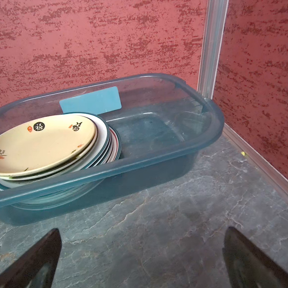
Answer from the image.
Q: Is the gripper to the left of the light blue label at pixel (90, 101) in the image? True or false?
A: false
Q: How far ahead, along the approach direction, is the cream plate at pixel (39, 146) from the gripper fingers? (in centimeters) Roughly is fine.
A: Still 17 centimeters.
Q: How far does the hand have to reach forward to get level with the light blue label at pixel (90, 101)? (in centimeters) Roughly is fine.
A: Around 30 centimeters to go.
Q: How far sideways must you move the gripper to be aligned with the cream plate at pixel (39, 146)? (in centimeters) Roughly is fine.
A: Something like 16 centimeters to the left.
